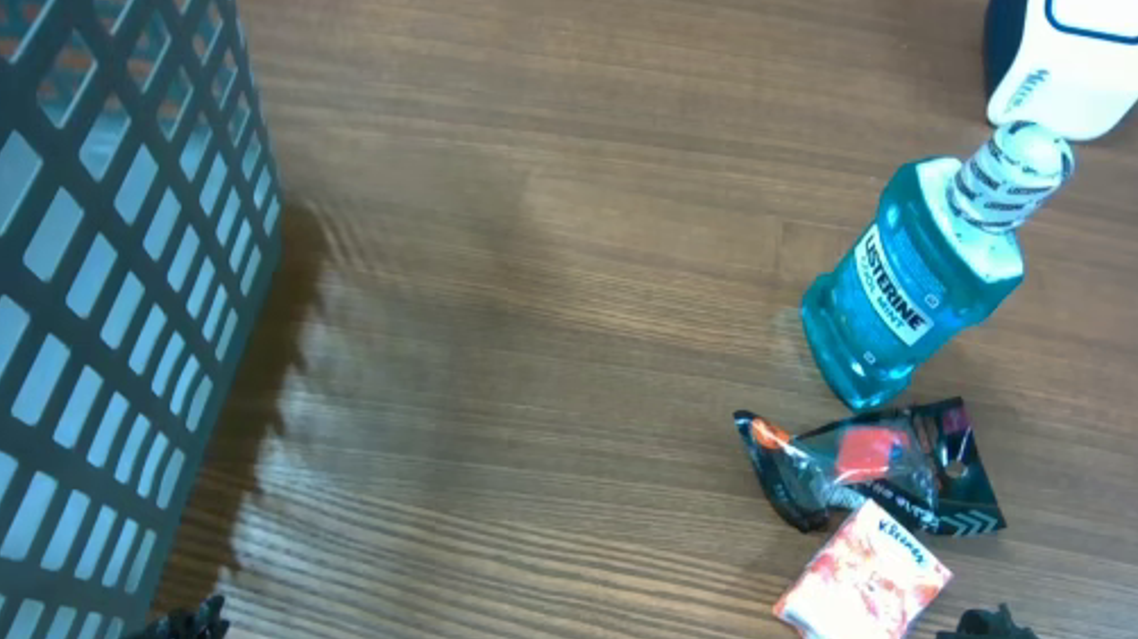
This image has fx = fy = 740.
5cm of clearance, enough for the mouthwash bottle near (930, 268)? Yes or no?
No
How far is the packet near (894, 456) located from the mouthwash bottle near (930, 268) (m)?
0.109m
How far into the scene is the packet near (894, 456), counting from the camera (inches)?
15.0in
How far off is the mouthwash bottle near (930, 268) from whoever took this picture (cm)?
31.6cm
